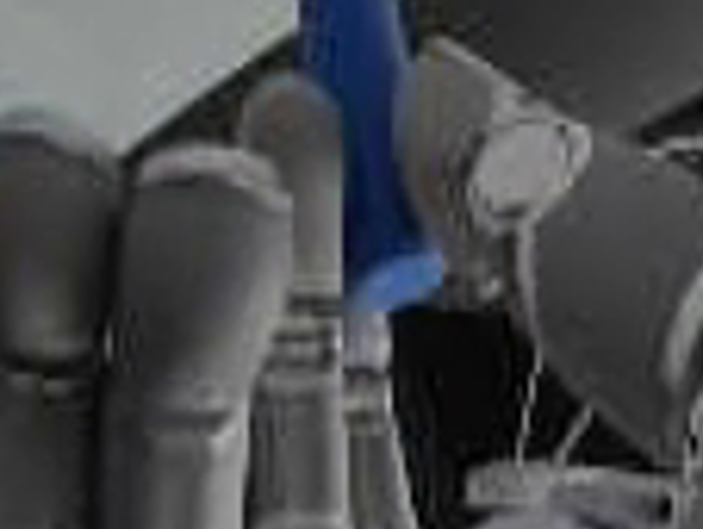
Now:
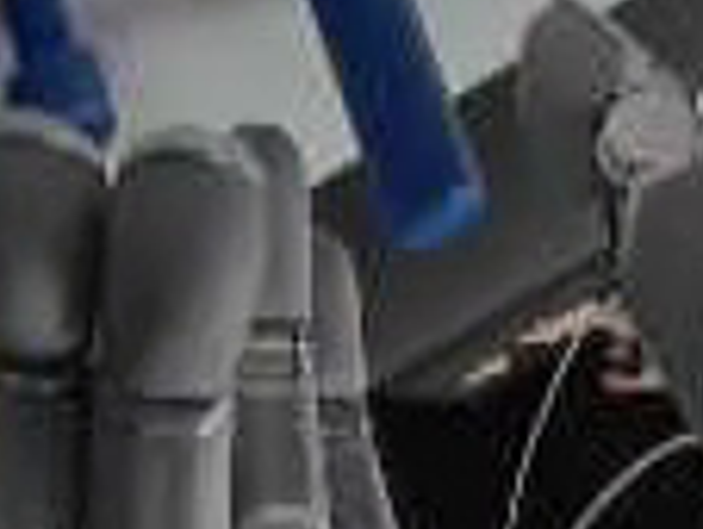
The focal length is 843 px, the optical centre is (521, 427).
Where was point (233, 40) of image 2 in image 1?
out of view
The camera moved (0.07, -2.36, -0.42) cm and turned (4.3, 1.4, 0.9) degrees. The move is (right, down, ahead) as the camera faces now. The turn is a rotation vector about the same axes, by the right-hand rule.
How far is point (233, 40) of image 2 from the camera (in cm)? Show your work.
Match in image 1: out of view, so can't triangulate
Depth ≈ 13.7 cm
